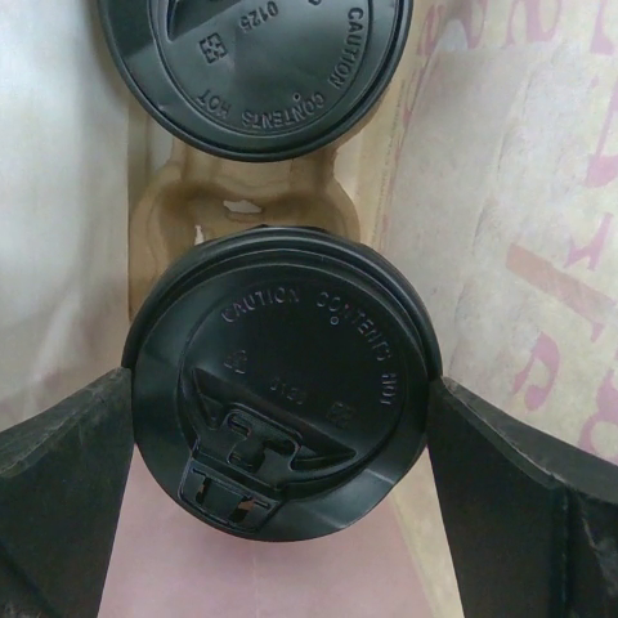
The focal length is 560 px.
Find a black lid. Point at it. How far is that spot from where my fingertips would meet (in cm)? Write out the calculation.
Where the fingertips would meet: at (280, 384), depth ~ 14.9 cm
Black lid: at (281, 348), depth ~ 14.2 cm
Ahead = object depth - fingertip depth = 14.2 - 14.9 = -0.7 cm
Right of the fingertips ~ 0.0 cm
Down from the fingertips ~ -1.0 cm
Distance = sqrt(ahead**2 + right**2 + down**2) = sqrt((-0.7)**2 + 0.0**2 + (-1.0)**2) = 1.2 cm
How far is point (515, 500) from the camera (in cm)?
8.8
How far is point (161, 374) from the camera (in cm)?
14.2
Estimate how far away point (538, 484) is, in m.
0.079
